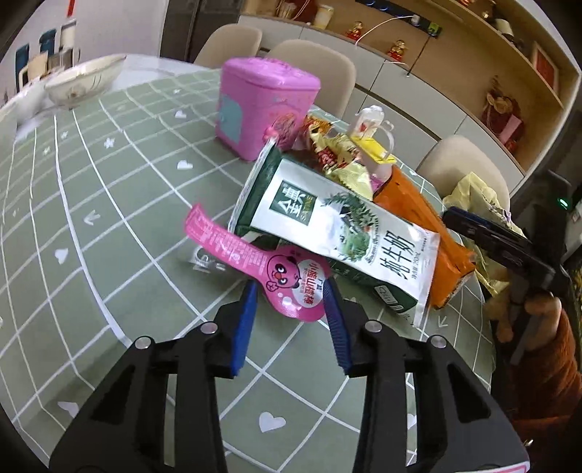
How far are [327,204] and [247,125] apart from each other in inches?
4.22

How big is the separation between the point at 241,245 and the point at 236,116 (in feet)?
0.426

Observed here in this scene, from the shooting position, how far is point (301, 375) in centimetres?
11.2

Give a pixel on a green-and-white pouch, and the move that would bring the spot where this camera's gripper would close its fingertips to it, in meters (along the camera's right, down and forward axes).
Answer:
[338,226], offset (0.030, -0.039, 0.003)

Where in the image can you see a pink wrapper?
[255, 255]

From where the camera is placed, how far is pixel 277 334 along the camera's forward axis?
0.125 meters

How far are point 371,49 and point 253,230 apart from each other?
1007 millimetres

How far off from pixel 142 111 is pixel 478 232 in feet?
1.372

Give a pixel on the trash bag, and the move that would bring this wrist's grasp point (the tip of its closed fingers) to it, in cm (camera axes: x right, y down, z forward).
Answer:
[473, 189], offset (33.2, -11.1, 16.4)

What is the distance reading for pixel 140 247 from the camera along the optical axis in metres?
0.127

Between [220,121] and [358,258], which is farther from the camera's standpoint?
[220,121]

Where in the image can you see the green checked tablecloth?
(109,204)

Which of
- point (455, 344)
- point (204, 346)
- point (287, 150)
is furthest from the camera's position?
point (287, 150)

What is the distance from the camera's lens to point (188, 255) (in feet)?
0.446

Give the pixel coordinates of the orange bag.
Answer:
(418, 222)

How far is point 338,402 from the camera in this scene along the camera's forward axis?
106 millimetres

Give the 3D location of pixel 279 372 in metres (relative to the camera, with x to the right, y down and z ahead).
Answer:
(-0.006, 0.081, 0.110)

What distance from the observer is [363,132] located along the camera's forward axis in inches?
10.60

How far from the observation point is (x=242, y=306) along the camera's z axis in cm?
8.9

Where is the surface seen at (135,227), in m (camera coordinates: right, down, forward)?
(-0.110, -0.003, 0.133)

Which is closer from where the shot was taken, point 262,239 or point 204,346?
point 204,346

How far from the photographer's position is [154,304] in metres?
0.110
